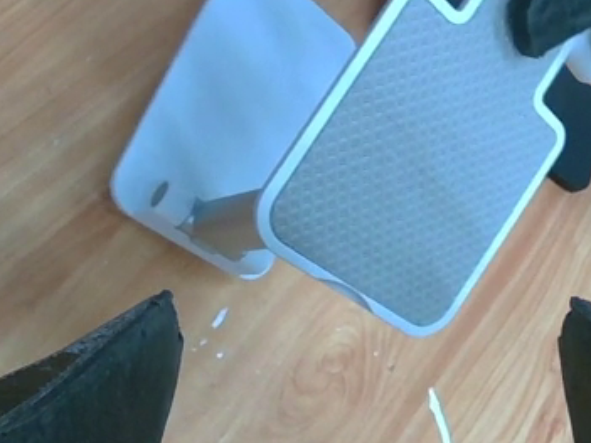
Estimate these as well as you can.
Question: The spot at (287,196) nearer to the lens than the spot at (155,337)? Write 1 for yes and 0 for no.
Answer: 0

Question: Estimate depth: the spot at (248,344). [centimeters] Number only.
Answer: 27

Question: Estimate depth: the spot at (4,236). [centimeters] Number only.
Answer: 25

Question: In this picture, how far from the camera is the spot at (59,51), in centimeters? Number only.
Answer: 27

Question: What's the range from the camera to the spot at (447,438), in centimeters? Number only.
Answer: 30

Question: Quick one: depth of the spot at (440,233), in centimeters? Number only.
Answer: 17

